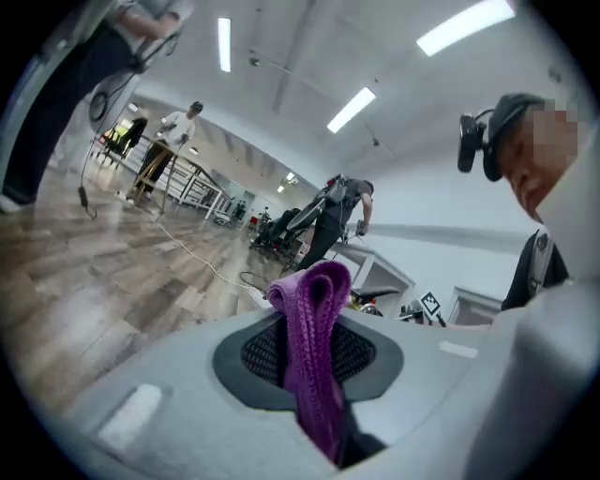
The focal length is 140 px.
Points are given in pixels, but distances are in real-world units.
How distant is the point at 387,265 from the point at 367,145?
110.41 inches

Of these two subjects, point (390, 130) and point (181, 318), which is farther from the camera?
point (390, 130)

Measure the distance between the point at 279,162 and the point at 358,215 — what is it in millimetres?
2331

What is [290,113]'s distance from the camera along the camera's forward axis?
9.919 ft

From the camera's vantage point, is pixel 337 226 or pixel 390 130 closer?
pixel 337 226

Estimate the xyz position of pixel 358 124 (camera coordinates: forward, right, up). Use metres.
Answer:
(2.338, 1.146, 2.296)

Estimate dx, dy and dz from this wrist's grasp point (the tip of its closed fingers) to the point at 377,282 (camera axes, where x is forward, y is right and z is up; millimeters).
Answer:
(1811, 1109, -635)

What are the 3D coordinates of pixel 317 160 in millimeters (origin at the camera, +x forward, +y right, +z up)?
(3643, 414, 2100)

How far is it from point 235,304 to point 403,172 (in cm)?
317.4

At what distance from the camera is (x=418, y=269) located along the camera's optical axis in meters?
1.46

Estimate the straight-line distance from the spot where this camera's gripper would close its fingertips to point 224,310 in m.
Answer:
0.74

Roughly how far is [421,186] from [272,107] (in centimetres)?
404.5

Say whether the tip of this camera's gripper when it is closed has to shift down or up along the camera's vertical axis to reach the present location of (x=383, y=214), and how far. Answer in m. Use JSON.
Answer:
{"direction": "up", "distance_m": 0.450}

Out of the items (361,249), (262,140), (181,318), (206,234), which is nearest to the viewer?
(181,318)

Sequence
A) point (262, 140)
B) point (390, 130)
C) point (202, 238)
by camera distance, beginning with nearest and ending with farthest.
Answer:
point (202, 238), point (390, 130), point (262, 140)

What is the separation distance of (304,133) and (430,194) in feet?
11.32

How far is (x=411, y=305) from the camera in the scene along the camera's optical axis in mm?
308

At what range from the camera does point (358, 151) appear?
2973 mm

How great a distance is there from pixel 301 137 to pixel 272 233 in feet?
9.52

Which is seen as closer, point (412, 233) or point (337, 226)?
point (337, 226)

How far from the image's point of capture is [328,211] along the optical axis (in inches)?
52.19

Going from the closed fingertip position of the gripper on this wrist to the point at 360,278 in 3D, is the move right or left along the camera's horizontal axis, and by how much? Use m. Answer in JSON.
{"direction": "right", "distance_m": 0.502}

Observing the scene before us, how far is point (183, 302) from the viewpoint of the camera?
495 mm

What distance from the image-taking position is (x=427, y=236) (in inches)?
60.33

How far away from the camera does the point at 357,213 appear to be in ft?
9.85

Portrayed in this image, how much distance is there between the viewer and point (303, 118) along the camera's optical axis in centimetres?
298.7

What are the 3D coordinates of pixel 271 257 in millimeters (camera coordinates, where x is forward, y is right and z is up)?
(2732, -606, -407)
